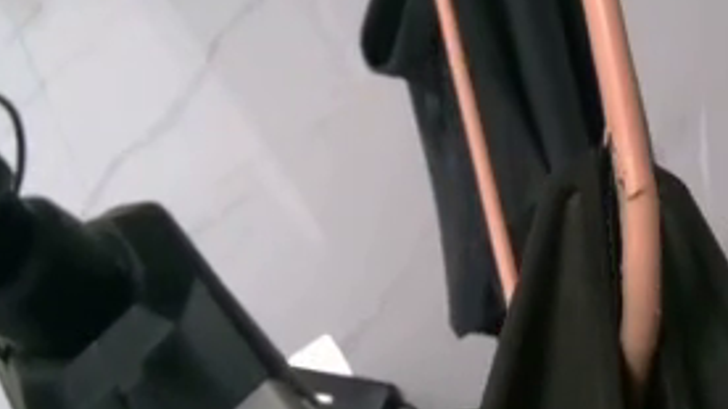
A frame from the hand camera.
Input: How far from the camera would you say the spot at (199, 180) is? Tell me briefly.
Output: In camera coordinates, the spot at (199, 180) has a depth of 1828 mm.
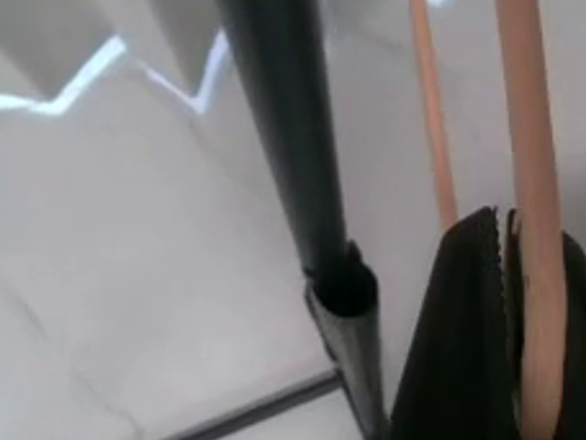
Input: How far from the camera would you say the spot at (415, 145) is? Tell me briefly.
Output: In camera coordinates, the spot at (415, 145) has a depth of 1151 mm.
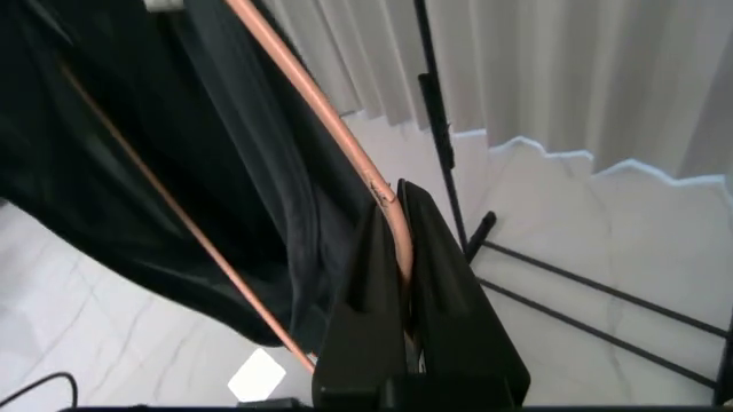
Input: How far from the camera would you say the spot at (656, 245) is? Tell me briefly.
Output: In camera coordinates, the spot at (656, 245) has a depth of 1126 mm.
